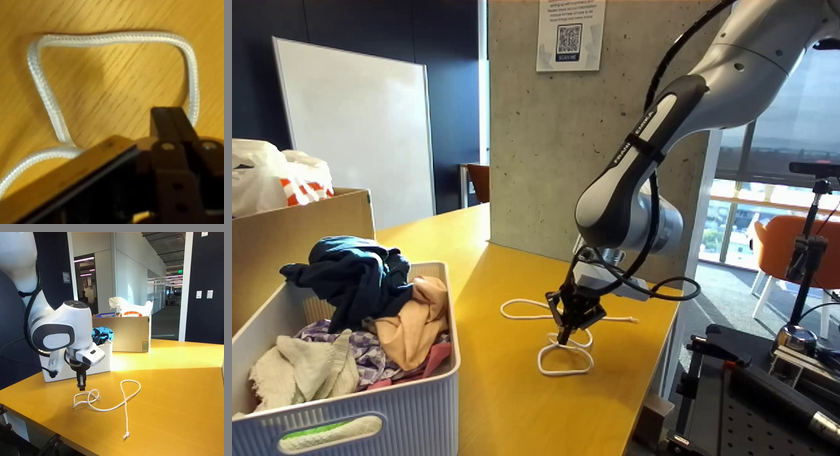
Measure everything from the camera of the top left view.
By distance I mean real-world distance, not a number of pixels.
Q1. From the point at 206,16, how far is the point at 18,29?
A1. I'd say 110 millimetres.

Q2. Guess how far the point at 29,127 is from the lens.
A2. It's 199 millimetres away.

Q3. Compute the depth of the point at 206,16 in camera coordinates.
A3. I'd say 212 millimetres.

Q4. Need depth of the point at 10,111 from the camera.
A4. Estimated at 192 millimetres.

